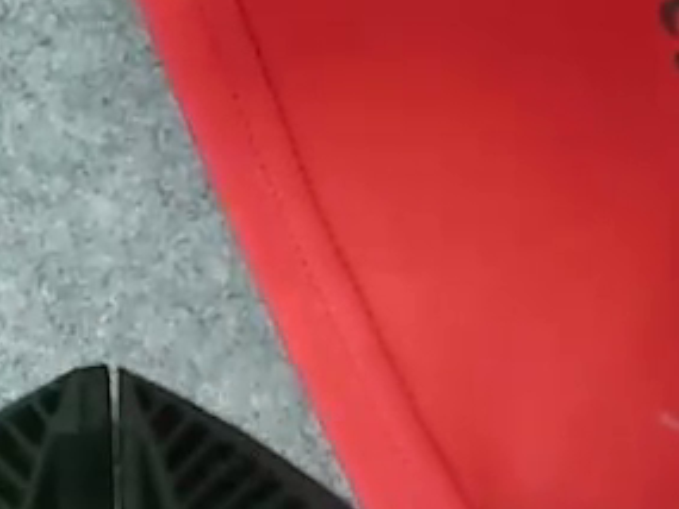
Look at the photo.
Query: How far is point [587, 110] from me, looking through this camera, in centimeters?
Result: 18.5 centimeters
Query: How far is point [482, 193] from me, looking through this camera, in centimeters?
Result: 18.6 centimeters
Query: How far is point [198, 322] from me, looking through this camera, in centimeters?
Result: 19.8 centimeters
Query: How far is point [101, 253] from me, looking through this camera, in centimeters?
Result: 19.6 centimeters
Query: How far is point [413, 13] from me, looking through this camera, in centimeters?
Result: 18.2 centimeters
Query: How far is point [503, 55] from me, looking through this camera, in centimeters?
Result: 18.4 centimeters
